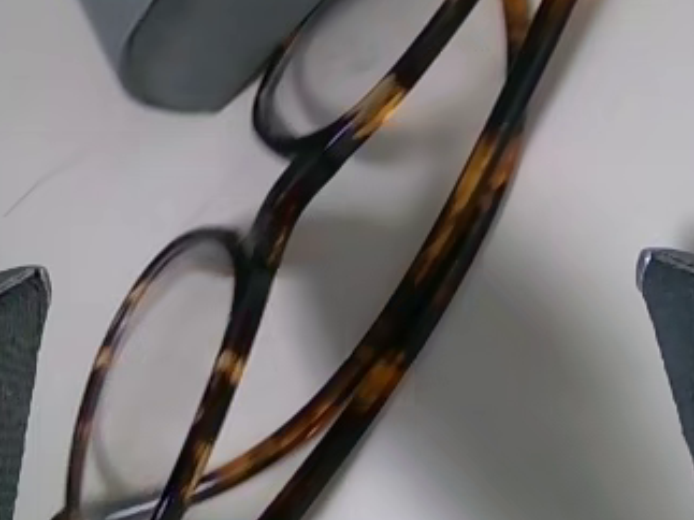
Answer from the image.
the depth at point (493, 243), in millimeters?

about 124 millimeters

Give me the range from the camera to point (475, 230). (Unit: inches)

about 4.8 inches

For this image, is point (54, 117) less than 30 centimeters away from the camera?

yes

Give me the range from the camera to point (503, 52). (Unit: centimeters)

about 13.0 centimeters

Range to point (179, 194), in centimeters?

about 14.8 centimeters

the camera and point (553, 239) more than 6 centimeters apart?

yes

